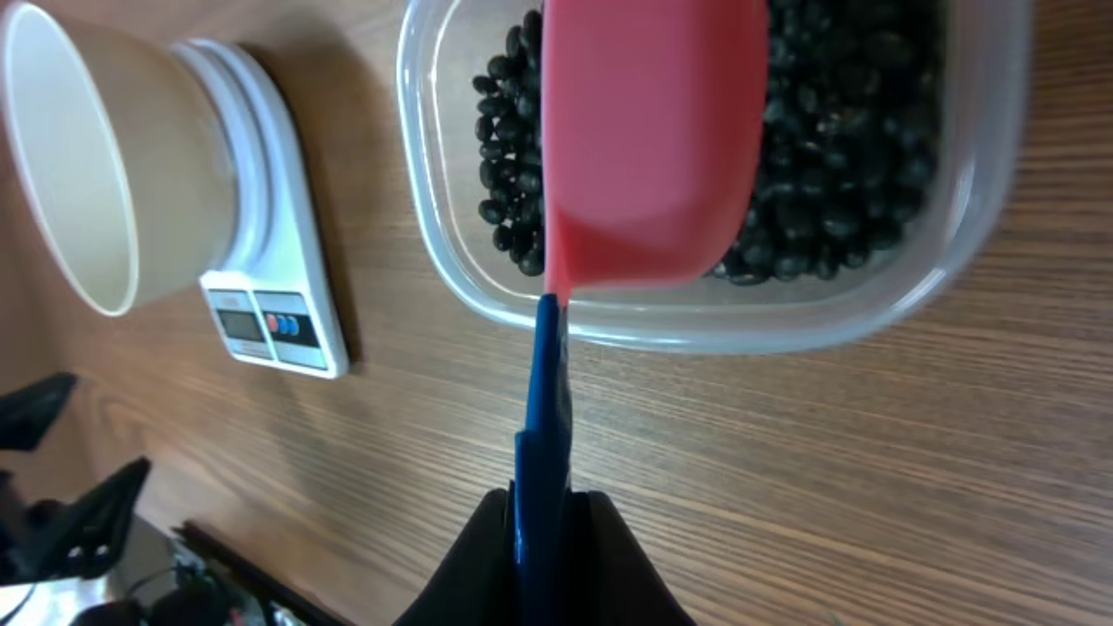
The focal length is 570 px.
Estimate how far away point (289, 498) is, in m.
0.504
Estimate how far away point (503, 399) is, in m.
0.305
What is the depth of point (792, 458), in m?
0.218
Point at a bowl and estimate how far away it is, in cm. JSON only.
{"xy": [705, 319], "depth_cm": 15.0}
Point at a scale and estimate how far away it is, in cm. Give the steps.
Pixel: (268, 298)
Endpoints: (209, 40), (285, 368)
Span in the image = sqrt((285 - 209)^2 + (368 - 40)^2) = 337 px
True span: about 21.6 cm
Depth = focal length * true span / span in the image = 570 * 21.6 / 337 = 36.5 cm
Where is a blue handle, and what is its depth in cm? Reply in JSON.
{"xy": [543, 442], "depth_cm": 7.9}
